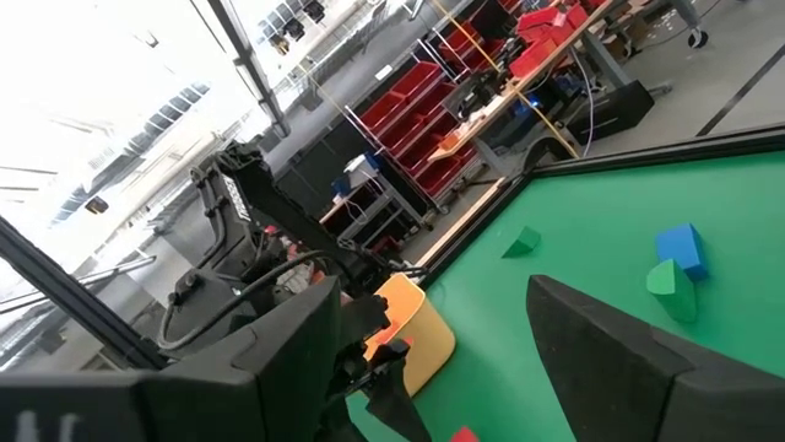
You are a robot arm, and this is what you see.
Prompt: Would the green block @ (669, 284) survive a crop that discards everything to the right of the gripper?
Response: No

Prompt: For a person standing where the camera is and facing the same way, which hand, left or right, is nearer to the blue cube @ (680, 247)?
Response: Right

